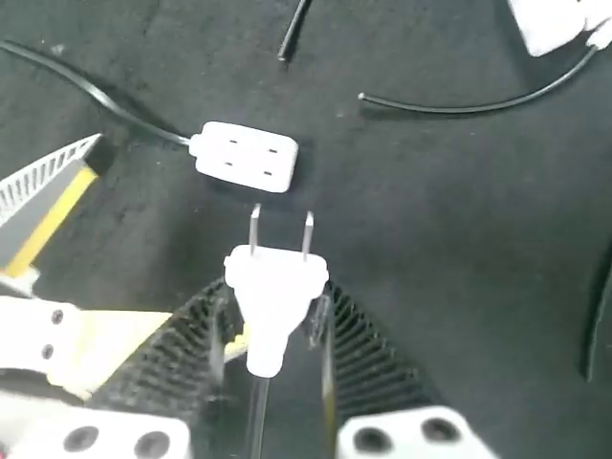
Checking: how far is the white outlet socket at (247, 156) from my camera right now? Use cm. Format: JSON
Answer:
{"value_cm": 23.3}
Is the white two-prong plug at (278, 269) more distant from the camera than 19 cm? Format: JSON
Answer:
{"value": false}
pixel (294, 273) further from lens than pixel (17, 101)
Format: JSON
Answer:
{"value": false}
